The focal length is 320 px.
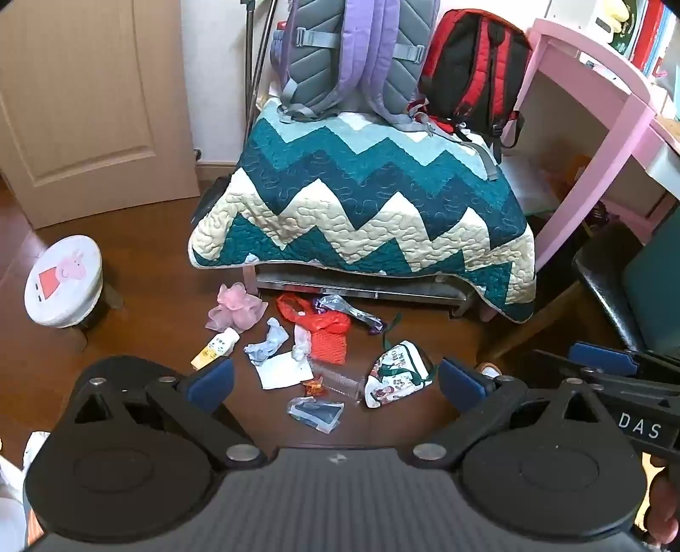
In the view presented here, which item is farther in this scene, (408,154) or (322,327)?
(322,327)

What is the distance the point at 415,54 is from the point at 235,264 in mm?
611

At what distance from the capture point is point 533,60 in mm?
579

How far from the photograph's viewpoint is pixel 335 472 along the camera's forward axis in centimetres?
5.3

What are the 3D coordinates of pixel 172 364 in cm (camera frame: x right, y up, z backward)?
(-41.1, -20.8, -70.6)

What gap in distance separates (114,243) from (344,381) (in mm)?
864

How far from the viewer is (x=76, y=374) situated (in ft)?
2.07

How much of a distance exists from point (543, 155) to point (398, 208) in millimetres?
807

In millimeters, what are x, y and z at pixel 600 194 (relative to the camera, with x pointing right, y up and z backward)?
(526, 174, -451)

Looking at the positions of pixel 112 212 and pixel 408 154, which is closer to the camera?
pixel 408 154

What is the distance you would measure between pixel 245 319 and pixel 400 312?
0.42 meters

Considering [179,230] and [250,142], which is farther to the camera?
[179,230]

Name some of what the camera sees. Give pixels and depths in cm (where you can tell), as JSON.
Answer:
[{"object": "red plastic bag", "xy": [323, 327], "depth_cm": 77.9}, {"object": "crumpled tissue", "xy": [268, 346], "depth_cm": 72.5}, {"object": "quilt-covered bench", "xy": [361, 204], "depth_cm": 53.7}, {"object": "clear wrapper", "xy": [317, 412]}, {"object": "white paper scrap", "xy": [281, 370], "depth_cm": 72.6}]

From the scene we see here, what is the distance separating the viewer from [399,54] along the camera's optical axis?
0.55m

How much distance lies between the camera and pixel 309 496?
0.05 metres

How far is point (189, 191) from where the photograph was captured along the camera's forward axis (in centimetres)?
100.9

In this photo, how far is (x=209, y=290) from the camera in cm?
84.1

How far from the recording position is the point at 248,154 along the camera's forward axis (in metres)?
0.57
